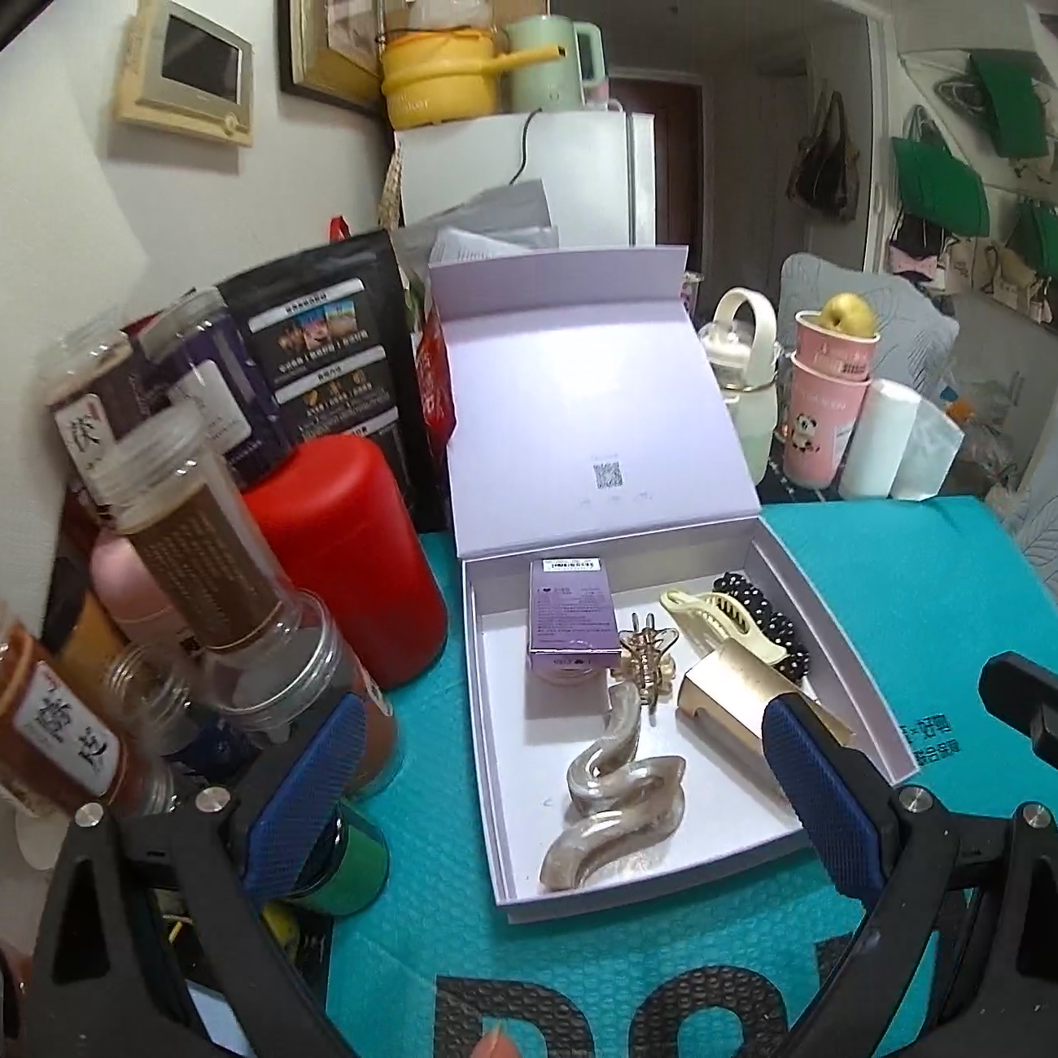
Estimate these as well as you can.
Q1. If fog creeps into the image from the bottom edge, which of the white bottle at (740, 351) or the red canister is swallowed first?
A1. The red canister.

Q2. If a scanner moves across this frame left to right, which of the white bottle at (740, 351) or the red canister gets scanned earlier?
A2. The red canister.

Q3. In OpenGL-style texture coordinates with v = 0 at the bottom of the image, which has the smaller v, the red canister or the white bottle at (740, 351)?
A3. The red canister.

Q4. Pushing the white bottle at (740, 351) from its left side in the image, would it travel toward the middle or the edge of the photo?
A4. The edge.

